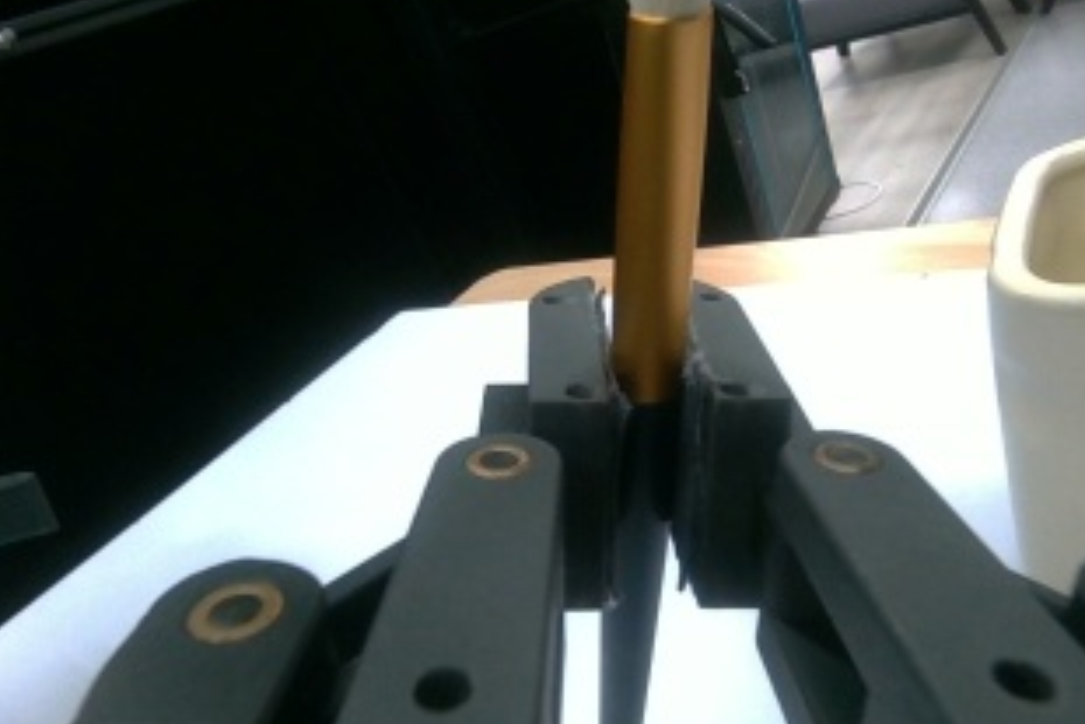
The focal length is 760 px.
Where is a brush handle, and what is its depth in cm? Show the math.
Location: (670, 43)
Edges: (646, 400), (670, 20)
Size in pixels = sqrt((670 - 646)^2 + (400 - 20)^2) = 381 px
True size ≈ 4.3 cm
Distance from the camera = focal length * true size / size in pixels = 760 * 4.3 / 381 = 8.6 cm
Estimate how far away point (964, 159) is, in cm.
212.1
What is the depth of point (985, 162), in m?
2.054
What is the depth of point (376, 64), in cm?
137.3
